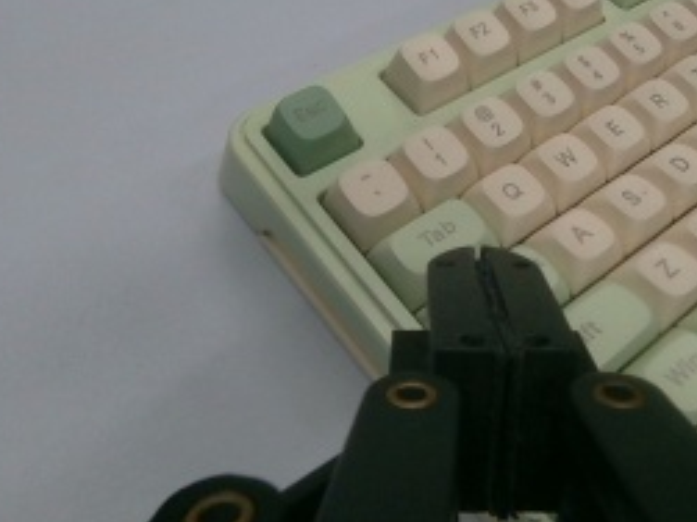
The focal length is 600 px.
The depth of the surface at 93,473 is 14.4 centimeters.
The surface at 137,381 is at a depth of 15.7 centimeters.
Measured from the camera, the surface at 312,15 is 24.1 centimeters away.
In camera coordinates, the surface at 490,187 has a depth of 14.4 centimeters.
